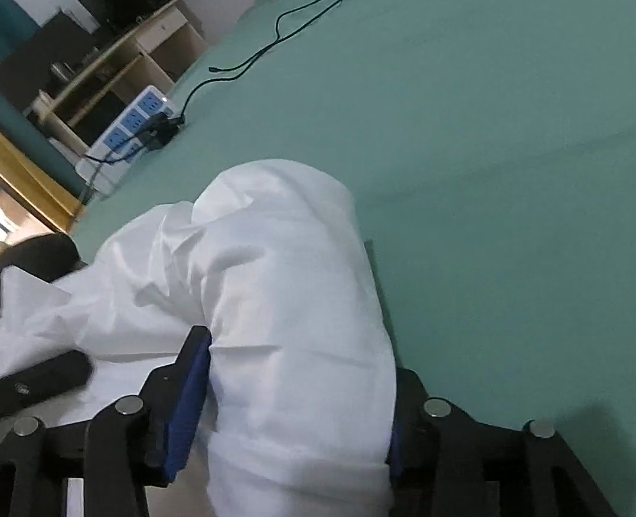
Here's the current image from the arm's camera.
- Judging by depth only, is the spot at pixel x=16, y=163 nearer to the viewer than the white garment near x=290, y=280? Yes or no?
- no
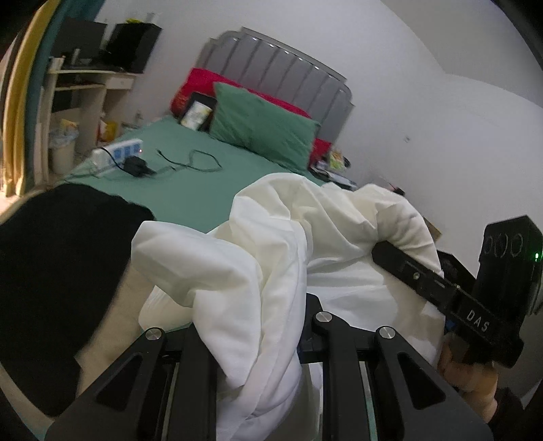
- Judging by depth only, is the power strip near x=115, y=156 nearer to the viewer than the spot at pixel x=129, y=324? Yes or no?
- no
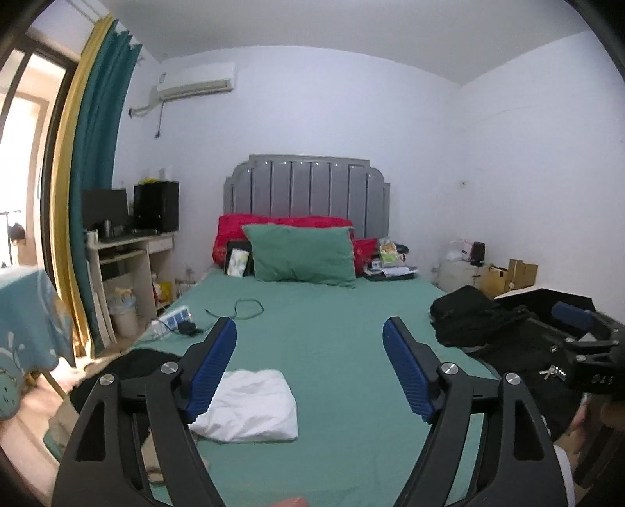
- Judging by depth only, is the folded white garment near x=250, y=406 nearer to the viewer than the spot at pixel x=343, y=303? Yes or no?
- yes
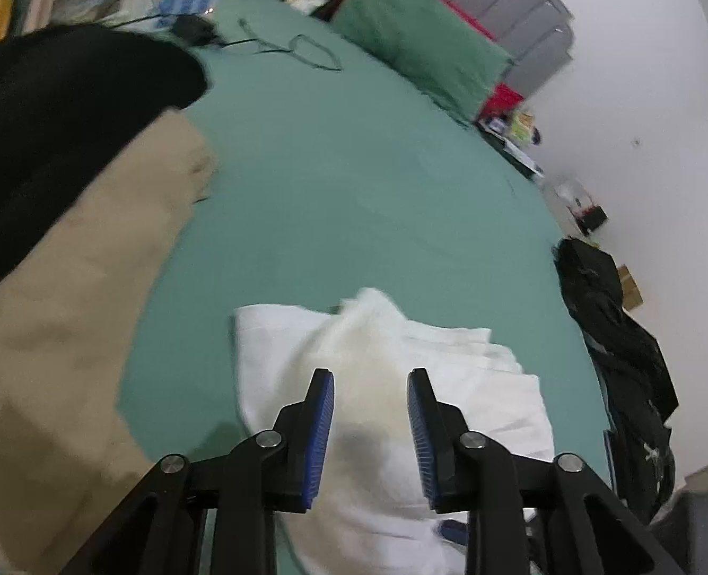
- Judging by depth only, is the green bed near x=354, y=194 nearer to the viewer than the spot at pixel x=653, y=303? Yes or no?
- yes
